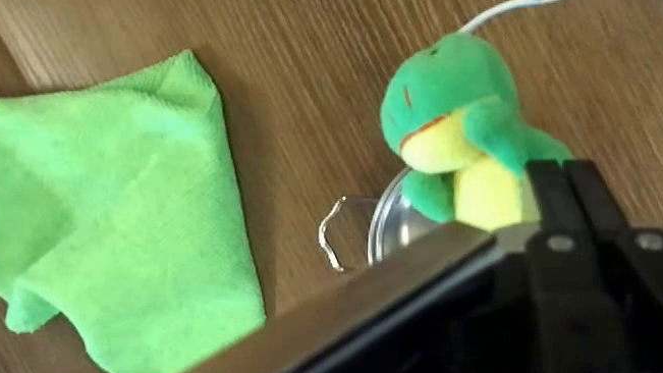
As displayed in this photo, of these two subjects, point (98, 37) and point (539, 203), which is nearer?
point (539, 203)

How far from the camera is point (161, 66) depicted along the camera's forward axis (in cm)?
36.4

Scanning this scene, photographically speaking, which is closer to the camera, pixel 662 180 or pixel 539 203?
pixel 539 203

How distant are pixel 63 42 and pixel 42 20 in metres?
0.015

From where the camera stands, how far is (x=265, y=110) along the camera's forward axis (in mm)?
363

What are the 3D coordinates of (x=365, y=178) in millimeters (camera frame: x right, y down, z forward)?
(16, -4, 355)

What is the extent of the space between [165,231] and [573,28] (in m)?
0.203

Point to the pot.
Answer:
(403, 222)

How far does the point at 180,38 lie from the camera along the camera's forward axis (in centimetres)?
37.0

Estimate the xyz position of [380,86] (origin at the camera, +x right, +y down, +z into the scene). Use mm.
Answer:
(23, -47, 345)

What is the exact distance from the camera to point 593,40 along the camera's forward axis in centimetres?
31.1

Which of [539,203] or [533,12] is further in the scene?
[533,12]

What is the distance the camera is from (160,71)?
0.363 m

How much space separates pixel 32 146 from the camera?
376mm

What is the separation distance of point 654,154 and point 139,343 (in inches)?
10.04

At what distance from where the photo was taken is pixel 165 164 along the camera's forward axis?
1.161 feet

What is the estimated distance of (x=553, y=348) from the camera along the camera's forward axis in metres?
0.093

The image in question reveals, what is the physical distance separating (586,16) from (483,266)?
0.234m

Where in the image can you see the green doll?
(461, 115)
